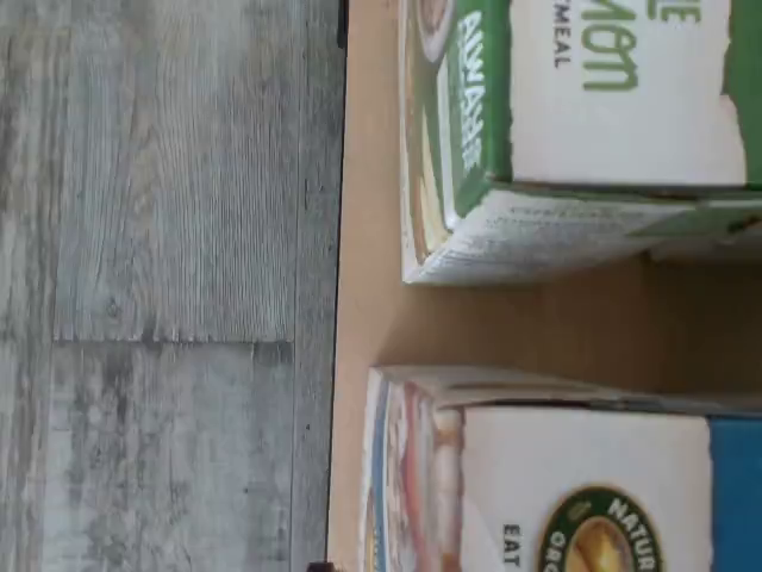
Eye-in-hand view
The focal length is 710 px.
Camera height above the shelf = 32.3cm.
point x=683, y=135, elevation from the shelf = 20.2cm.
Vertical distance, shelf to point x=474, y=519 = 20.5cm.
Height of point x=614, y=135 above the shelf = 20.2cm.
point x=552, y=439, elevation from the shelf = 20.4cm.
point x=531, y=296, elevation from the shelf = 0.0cm.
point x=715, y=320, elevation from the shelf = 0.0cm.
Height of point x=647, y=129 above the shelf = 20.2cm.
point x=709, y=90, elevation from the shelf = 20.1cm.
